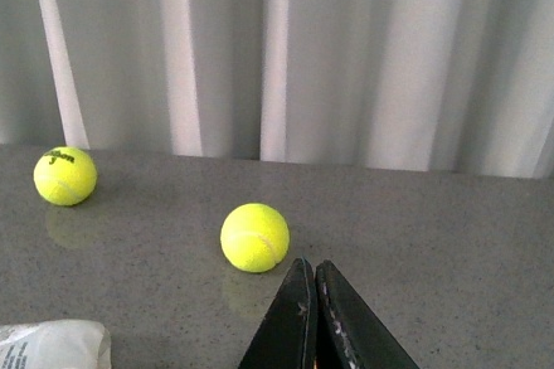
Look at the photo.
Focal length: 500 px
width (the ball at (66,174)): 6.7 centimetres
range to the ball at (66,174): 56.1 centimetres
